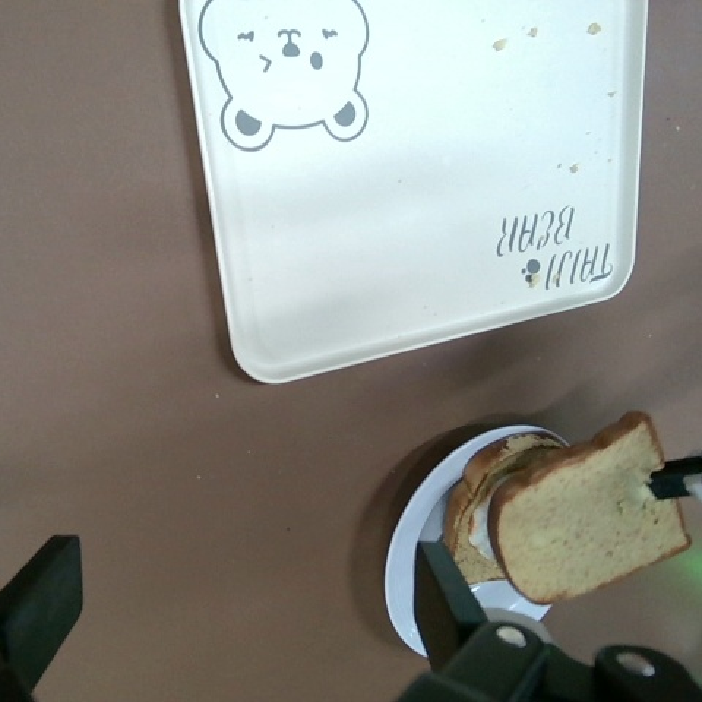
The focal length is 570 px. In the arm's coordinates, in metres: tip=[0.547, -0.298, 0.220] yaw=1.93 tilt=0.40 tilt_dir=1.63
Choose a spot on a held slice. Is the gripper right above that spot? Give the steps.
Held slice: pixel (588, 512)
Spot straight below the gripper: (138, 390)
Error right in the image ≈ 0.302 m
Error up in the image ≈ -0.108 m
Image right, in the arm's axes = (cos(yaw), sin(yaw)) = (cos(1.93), sin(1.93)) = (-0.352, 0.936)
Image up, in the arm's axes = (-sin(yaw), cos(yaw)) = (-0.936, -0.352)
Move = error right × image right + error up × image up = 0.302 × (-0.352, 0.936) + (-0.108) × (-0.936, -0.352) = (-0.005, 0.321) m
Target = tip + move = (0.547, -0.298) + (-0.005, 0.321) = (0.542, 0.023) m
Length of the move = √((-0.005)² + 0.321²) = 0.321 m
Lined up (within 0.02 m)? 0.321 ≥ 0.02, so no
